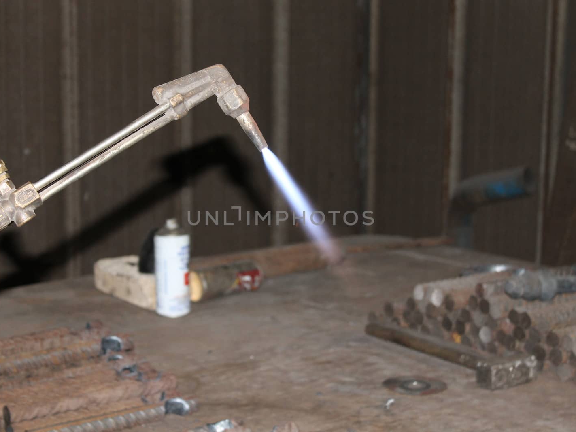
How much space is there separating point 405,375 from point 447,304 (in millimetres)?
439

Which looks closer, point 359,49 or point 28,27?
point 28,27

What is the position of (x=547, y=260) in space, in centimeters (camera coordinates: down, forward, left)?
(28, 477, -164)

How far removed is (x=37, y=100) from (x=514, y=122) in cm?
304

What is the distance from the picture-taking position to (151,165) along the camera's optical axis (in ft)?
16.6

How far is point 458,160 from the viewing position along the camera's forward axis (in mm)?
5432

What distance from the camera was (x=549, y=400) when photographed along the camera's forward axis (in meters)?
2.50

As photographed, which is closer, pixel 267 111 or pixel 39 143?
pixel 39 143

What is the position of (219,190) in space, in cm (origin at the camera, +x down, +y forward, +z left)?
(-19, 539, 49)

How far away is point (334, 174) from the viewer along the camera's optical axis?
19.6 feet

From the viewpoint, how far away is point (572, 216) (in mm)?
4555

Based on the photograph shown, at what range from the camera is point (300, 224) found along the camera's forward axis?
5873 millimetres

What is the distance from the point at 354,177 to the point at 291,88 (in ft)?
3.14

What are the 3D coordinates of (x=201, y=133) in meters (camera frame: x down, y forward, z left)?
(-0.57, 5.25, 0.60)

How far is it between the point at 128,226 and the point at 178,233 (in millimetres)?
1807

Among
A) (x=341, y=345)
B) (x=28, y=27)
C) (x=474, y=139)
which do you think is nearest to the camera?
(x=341, y=345)

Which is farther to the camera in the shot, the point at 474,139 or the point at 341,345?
the point at 474,139

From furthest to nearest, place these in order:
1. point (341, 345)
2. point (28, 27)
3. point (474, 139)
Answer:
1. point (474, 139)
2. point (28, 27)
3. point (341, 345)

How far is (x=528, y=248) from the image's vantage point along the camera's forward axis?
16.4ft

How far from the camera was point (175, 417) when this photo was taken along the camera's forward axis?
2.33m

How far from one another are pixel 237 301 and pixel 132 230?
64.0 inches

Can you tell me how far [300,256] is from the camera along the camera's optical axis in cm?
424

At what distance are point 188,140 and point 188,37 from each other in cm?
69
